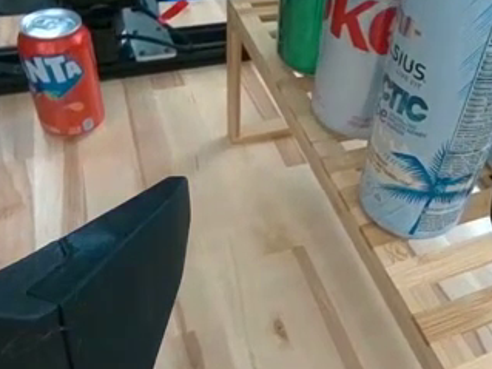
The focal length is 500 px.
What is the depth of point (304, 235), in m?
0.461
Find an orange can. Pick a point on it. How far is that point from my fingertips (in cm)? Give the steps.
Where the fingertips would meet: pixel (355, 202), depth ≈ 10.9 cm
Orange can: pixel (54, 34), depth ≈ 45.7 cm
Ahead = object depth − fingertip depth = 45.7 − 10.9 = 34.8 cm
Right of the fingertips ≈ -24.1 cm
Down from the fingertips ≈ -9.4 cm
Total distance = √(ahead² + right² + down²) = √(34.8² + (-24.1)² + (-9.4)²) = 43.4 cm
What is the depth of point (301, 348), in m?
0.380
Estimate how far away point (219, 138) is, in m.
0.552
